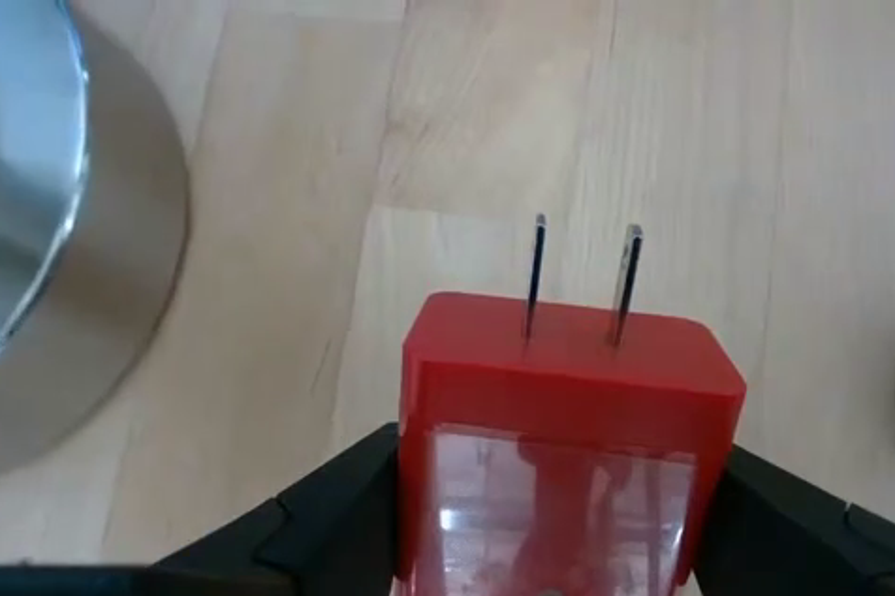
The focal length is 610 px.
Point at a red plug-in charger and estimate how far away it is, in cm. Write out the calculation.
Location: (574, 403)
Edge pixels: (401, 431), (723, 462)
Apparent span = √((723 − 401)² + (462 − 431)²) = 323 px
True span ≈ 4.5 cm
Distance = focal length × true span ÷ apparent span = 610 × 4.5 ÷ 323 = 8.5 cm
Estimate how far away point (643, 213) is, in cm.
14.0
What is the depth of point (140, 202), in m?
0.129
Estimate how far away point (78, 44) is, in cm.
11.9
